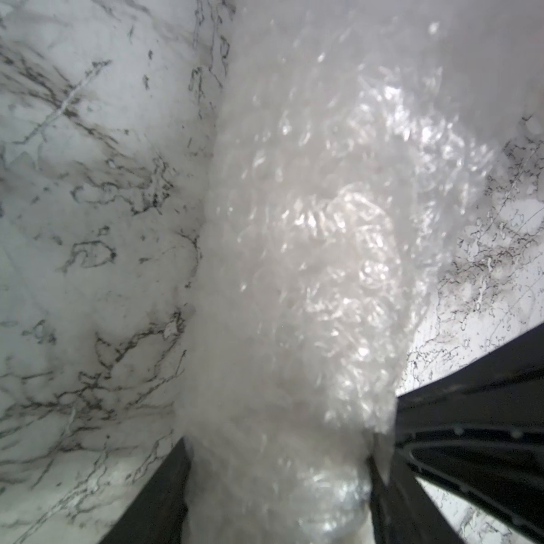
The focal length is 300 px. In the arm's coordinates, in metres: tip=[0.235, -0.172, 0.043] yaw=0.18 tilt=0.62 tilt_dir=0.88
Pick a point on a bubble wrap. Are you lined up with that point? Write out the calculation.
Bubble wrap: pixel (371, 106)
Where the gripper would land, going straight down: (272, 448)
Gap right in the picture ≈ 0.008 m
Gap up in the picture ≈ 0.087 m
Picture right, in the arm's axes = (cos(yaw), sin(yaw)) = (cos(0.18), sin(0.18)) = (0.984, 0.179)
Picture up, in the arm's axes = (-sin(yaw), cos(yaw)) = (-0.179, 0.984)
Move = gap right · picture right + gap up · picture up = 0.008 · (0.984, 0.179) + 0.087 · (-0.179, 0.984) = (-0.008, 0.087) m
Target = tip + move = (0.235, -0.172) + (-0.008, 0.087) = (0.227, -0.085) m
Length of the move = √((-0.008)² + 0.087²) = 0.087 m
Lined up (within 0.02 m)? 0.087 ≥ 0.02, so no
